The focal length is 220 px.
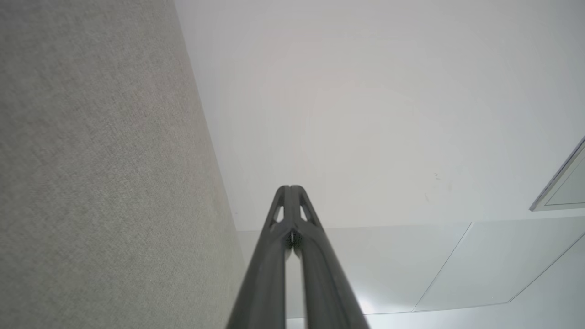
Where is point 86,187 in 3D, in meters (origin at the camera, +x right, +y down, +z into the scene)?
(-0.144, 0.021, 0.153)

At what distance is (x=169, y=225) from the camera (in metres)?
0.252

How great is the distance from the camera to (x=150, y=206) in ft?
0.721

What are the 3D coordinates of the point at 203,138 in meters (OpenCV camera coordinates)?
(-0.147, -0.032, 0.379)

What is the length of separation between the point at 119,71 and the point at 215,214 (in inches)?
11.42

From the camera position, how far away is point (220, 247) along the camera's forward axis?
0.425 metres

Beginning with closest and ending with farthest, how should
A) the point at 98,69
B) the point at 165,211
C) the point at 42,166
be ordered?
the point at 42,166, the point at 98,69, the point at 165,211

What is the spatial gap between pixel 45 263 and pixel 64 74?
120mm

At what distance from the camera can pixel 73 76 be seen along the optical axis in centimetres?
14.6

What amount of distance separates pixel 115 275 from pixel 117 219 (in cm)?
4.5

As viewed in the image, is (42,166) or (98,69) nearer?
(42,166)

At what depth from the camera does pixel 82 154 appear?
15.0 cm

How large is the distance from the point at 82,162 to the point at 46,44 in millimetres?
77

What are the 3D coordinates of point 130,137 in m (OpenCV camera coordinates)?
(-0.144, -0.018, 0.198)

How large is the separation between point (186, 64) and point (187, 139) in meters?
0.118

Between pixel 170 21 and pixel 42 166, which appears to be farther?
pixel 170 21

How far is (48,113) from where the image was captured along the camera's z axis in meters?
0.129

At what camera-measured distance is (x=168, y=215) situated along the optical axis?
25.3 centimetres

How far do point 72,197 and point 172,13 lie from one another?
0.278 m

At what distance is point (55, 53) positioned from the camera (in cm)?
13.3

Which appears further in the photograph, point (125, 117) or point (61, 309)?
point (125, 117)

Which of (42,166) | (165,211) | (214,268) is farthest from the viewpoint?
(214,268)

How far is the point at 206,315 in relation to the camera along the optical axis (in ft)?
1.140
